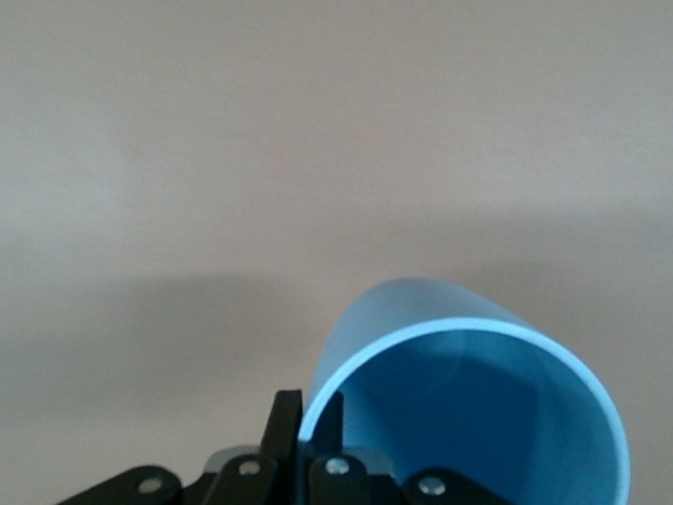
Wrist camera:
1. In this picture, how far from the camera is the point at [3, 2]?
31.7 centimetres
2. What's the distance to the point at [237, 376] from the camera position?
34.2 centimetres
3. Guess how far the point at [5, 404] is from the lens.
33.2 centimetres
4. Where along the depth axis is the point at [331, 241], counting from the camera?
34.2 centimetres
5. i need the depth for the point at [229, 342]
34.1 centimetres
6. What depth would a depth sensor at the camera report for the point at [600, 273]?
35.8 centimetres
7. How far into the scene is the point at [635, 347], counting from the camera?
36.3 centimetres
